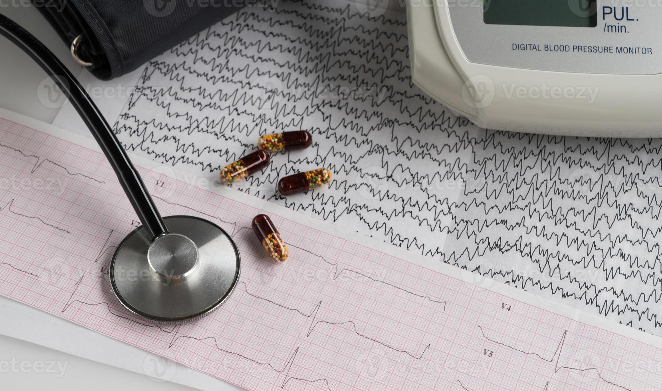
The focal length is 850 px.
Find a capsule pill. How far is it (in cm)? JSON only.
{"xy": [285, 141], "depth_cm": 31.8}
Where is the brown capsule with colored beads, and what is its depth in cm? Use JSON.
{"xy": [304, 181], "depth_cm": 31.0}
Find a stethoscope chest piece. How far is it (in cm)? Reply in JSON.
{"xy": [176, 270], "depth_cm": 27.8}
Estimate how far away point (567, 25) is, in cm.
29.6
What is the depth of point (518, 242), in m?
0.305
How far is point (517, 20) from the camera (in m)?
0.299
